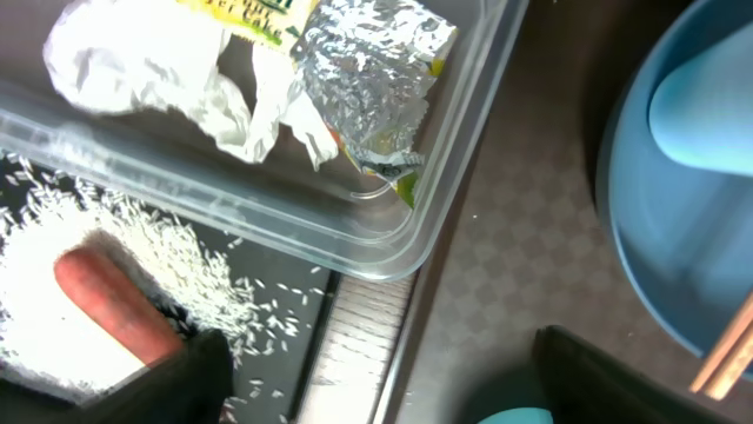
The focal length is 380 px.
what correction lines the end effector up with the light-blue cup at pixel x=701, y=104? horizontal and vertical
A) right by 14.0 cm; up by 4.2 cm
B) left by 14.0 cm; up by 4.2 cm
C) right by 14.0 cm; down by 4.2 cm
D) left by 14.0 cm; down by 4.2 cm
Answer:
A
